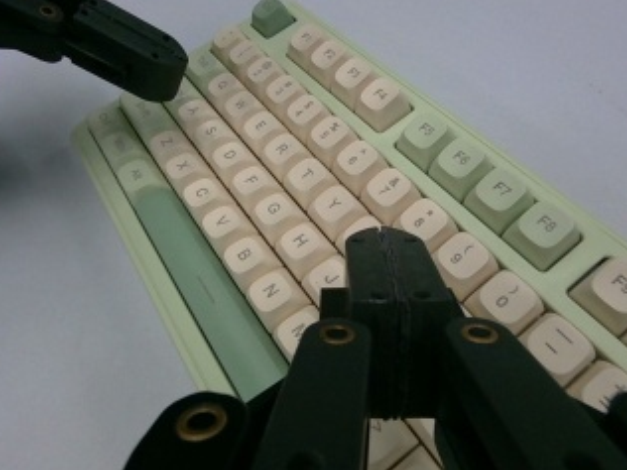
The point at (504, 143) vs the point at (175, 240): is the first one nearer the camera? No
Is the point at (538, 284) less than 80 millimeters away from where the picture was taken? No
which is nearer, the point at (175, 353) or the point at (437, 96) The point at (175, 353)
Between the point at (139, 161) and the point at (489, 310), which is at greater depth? The point at (139, 161)
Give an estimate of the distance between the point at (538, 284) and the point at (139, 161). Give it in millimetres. Approx. 172 millimeters
